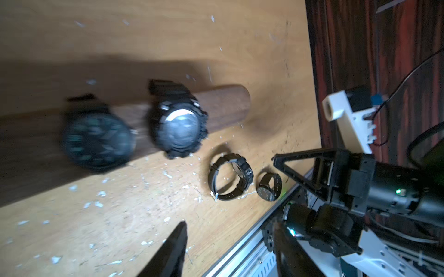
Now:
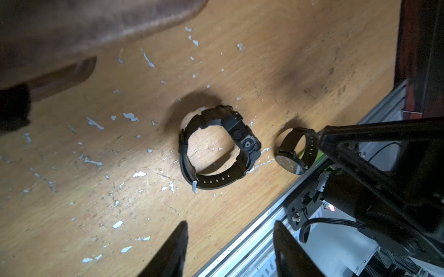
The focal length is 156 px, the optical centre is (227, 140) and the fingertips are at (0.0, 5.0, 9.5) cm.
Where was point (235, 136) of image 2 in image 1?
[243, 167]
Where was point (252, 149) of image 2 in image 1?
[250, 175]
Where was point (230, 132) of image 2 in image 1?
[240, 165]
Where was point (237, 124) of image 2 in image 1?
[244, 162]
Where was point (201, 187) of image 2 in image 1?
[219, 198]
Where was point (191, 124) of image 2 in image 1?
[219, 161]
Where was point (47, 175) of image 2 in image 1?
[147, 178]
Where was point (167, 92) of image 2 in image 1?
[208, 144]
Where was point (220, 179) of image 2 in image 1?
[228, 196]
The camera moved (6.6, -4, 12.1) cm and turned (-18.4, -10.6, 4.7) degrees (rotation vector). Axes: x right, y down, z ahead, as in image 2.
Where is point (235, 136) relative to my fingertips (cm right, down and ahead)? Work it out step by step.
Same point in image 1: (243, 167)
Lens distortion: small
Without the rotation = (243, 167) rotated by (18.4, 10.6, -4.7) degrees = (273, 114)
Shift in x = 273 − 235 = 38 px
Pixels from centre = 273 − 227 = 46 px
Depth = (focal length × move right − pixels from centre × move ahead) ÷ shift = (156 × 6.6 − 46 × 12.1) ÷ 38 = (1029.6 − 556.6) ÷ 38 = 473 ÷ 38 = 12.4 cm
Right of the camera = (x − centre x) × depth ÷ focal length = (235 − 227) × 12.4 ÷ 156 = 0.6 cm
Down from the camera = (y − centre y) × depth ÷ focal length = (136 − 140) × 12.4 ÷ 156 = -0.3 cm
Offset = (right, down, depth) − fingertips = (0.6, -0.3, 12.4) − (0.0, 5.0, 9.5) = (0.6, -5.3, 2.9) cm
Between the fingers? no
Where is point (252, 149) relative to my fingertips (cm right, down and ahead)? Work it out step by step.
Same point in image 1: (250, 175)
Lens distortion: small
Without the rotation = (250, 175) rotated by (18.4, 10.6, -4.7) degrees = (281, 121)
Shift in x = 281 − 252 = 29 px
Pixels from centre = 281 − 227 = 54 px
Depth = (focal length × move right − pixels from centre × move ahead) ÷ shift = (156 × 6.6 − 54 × 12.1) ÷ 29 = (1029.6 − 653.4) ÷ 29 = 376.2 ÷ 29 = 13.0 cm
Right of the camera = (x − centre x) × depth ÷ focal length = (252 − 227) × 13.0 ÷ 156 = 2.1 cm
Down from the camera = (y − centre y) × depth ÷ focal length = (149 − 140) × 13.0 ÷ 156 = 0.8 cm
Offset = (right, down, depth) − fingertips = (2.1, 0.8, 13.0) − (0.0, 5.0, 9.5) = (2.1, -4.2, 3.5) cm
Between the fingers? no
